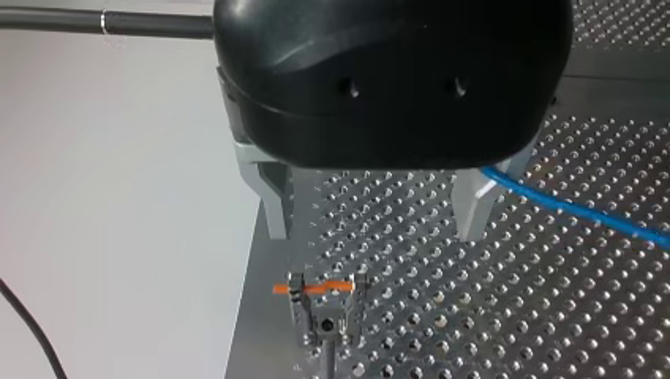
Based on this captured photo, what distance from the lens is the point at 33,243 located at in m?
0.41

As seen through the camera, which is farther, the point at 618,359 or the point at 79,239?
the point at 79,239

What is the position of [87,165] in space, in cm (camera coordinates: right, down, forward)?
(-24.8, -3.9, 47.3)

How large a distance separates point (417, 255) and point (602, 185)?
0.19m

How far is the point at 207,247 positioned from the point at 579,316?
0.30m

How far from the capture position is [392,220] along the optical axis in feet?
1.36

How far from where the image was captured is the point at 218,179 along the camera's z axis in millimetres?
461

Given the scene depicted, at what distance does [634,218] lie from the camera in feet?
1.38

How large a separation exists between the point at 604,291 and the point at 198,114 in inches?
16.64

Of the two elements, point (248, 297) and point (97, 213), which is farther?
point (97, 213)

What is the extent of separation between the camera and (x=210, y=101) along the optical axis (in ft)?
1.75

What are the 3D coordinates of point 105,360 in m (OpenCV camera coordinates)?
(-0.172, 0.115, 0.353)

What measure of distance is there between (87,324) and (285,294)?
0.500 feet

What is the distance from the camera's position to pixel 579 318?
0.36 meters

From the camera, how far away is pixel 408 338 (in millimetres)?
353

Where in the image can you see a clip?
(324, 303)

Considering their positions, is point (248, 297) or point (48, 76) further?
point (48, 76)

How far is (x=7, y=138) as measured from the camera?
493 millimetres
